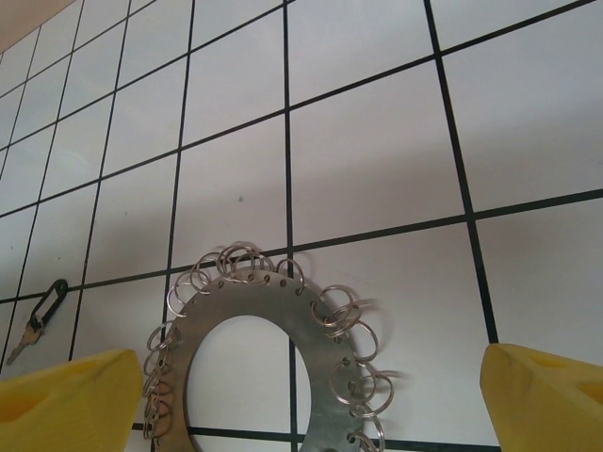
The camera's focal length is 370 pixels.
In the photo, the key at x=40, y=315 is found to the left of the gripper.
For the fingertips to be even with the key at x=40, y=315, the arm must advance 183 mm.
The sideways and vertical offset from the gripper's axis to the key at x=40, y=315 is 228 mm left and 136 mm down.
